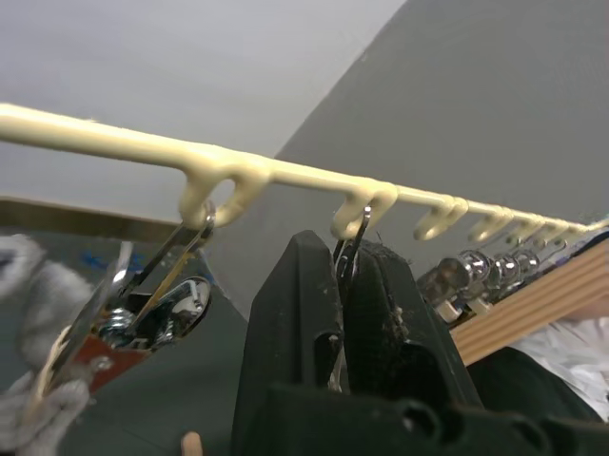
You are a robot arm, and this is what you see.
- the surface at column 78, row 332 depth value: 7.1 inches
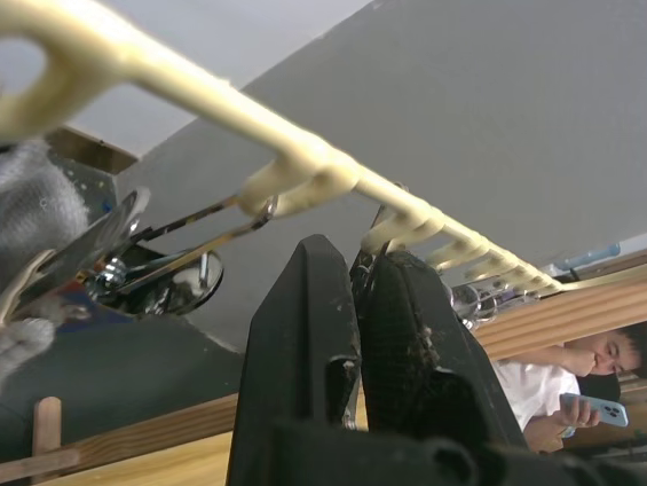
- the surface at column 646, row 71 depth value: 19.4 inches
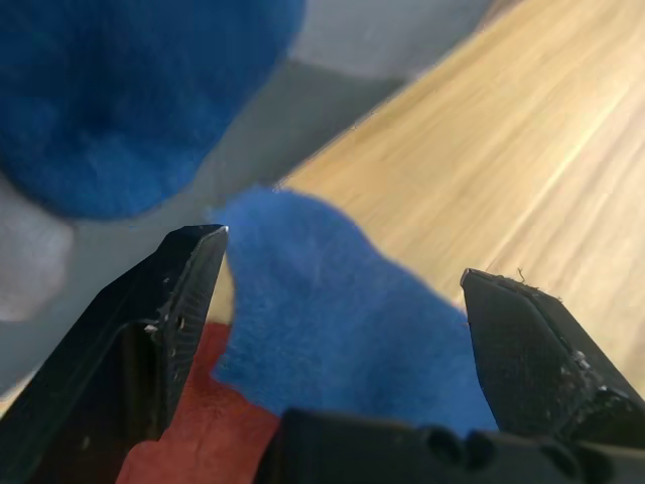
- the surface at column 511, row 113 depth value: 8.2 inches
